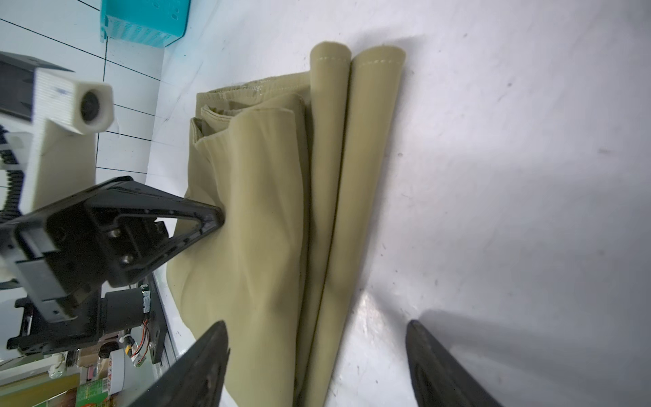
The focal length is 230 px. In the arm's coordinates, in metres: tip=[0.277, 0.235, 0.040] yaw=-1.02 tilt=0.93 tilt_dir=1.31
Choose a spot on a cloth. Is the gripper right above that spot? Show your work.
Cloth: pixel (288, 137)
Going straight down, the gripper lands at: (357, 316)
Offset right in the picture: about -0.010 m
Offset up in the picture: about 0.080 m
Picture right, in the arm's axes = (cos(yaw), sin(yaw)) = (cos(-1.02), sin(-1.02)) = (0.523, -0.852)
Picture up, in the arm's axes = (-sin(yaw), cos(yaw)) = (0.852, 0.523)
Move = offset right * picture right + offset up * picture up = -0.010 * (0.523, -0.852) + 0.080 * (0.852, 0.523) = (0.063, 0.050) m
New position = tip + move = (0.277, 0.235) + (0.063, 0.050) = (0.340, 0.285) m
Distance to move = sqrt(0.063^2 + 0.050^2) = 0.080 m
Lined up (within 0.02 m)? 0.080 >= 0.02, so no
